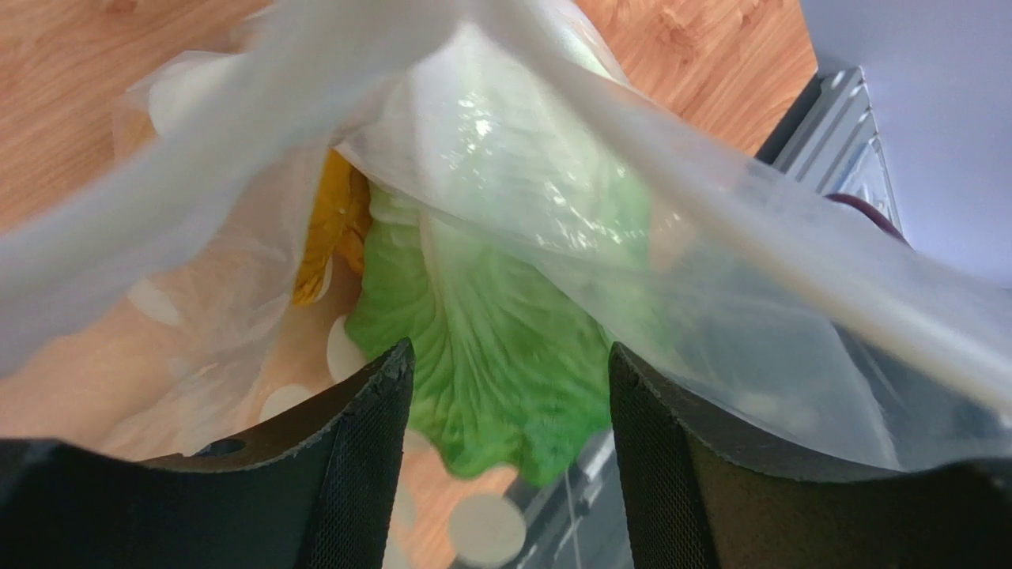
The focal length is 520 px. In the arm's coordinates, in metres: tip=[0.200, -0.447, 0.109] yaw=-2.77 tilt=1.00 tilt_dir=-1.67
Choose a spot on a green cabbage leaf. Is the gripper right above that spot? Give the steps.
Green cabbage leaf: pixel (500, 344)
Where the gripper would land: (457, 342)
Offset right in the picture ≈ 0.014 m
Offset up in the picture ≈ -0.001 m
Picture right, in the arm's axes = (cos(yaw), sin(yaw)) = (cos(-2.77), sin(-2.77)) = (-0.932, -0.363)
Picture up, in the arm's axes = (-sin(yaw), cos(yaw)) = (0.363, -0.932)
Move = offset right * picture right + offset up * picture up = 0.014 * (-0.932, -0.363) + (-0.001) * (0.363, -0.932) = (-0.013, -0.004) m
Target = tip + move = (0.200, -0.447) + (-0.013, -0.004) = (0.187, -0.451) m
Length of the move = sqrt((-0.013)^2 + (-0.004)^2) = 0.014 m
Lined up (within 0.02 m)? 0.014 < 0.02, so yes
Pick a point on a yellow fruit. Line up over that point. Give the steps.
Yellow fruit: pixel (335, 226)
Where the gripper would land: (457, 342)
Offset right in the picture ≈ -0.029 m
Offset up in the picture ≈ 0.040 m
Picture right, in the arm's axes = (cos(yaw), sin(yaw)) = (cos(-2.77), sin(-2.77)) = (-0.932, -0.363)
Picture up, in the arm's axes = (-sin(yaw), cos(yaw)) = (0.363, -0.932)
Move = offset right * picture right + offset up * picture up = -0.029 * (-0.932, -0.363) + 0.040 * (0.363, -0.932) = (0.042, -0.027) m
Target = tip + move = (0.200, -0.447) + (0.042, -0.027) = (0.242, -0.474) m
Length of the move = sqrt(0.042^2 + (-0.027)^2) = 0.050 m
Lined up already (within 0.02 m)? 0.050 >= 0.02, so no
